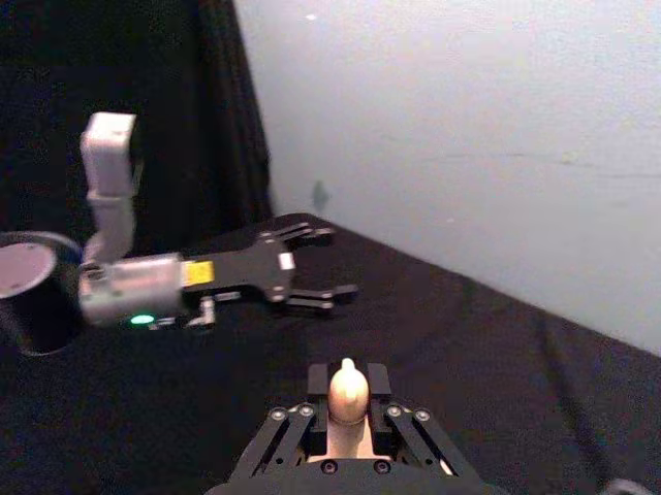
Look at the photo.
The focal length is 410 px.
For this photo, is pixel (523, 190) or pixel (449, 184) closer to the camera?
Pixel (523, 190), it seems.
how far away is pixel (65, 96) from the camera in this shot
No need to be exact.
Maybe 0.77 m.
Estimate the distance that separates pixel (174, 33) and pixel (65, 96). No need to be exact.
Straight line: 0.25 m.
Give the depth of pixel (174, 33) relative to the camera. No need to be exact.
That's 0.85 m.
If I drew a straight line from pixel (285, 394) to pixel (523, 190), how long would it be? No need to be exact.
Around 0.34 m.
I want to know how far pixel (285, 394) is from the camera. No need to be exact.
Depth: 0.40 m.
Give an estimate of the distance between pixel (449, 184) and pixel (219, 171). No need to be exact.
It's about 0.62 m.
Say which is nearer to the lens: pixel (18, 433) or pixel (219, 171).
Pixel (18, 433) is in front.
